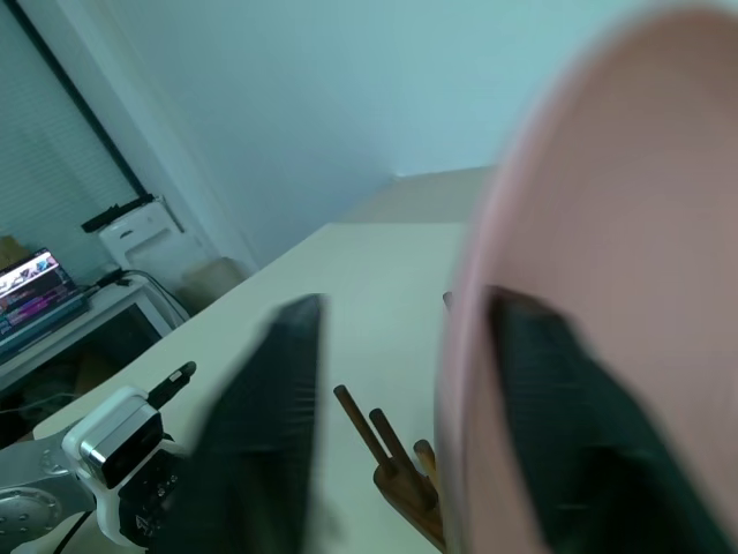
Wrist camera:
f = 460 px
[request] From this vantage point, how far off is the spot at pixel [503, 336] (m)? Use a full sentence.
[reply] In camera coordinates, the spot at pixel [503, 336] has a depth of 0.079 m.
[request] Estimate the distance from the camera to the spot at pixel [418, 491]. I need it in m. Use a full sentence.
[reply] From where the picture was taken, the spot at pixel [418, 491] is about 0.253 m away.
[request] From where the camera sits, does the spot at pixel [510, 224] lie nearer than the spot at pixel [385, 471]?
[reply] yes
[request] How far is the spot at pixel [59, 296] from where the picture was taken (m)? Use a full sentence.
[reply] The spot at pixel [59, 296] has a depth from the camera of 1.354 m.
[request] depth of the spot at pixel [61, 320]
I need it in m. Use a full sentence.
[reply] The spot at pixel [61, 320] appears at a camera distance of 1.288 m.
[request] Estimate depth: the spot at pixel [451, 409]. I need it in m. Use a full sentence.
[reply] The camera sees the spot at pixel [451, 409] at a depth of 0.079 m.
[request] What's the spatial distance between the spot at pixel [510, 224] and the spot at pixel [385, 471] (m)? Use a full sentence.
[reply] As the crow flies, the spot at pixel [510, 224] to the spot at pixel [385, 471] is 0.225 m.
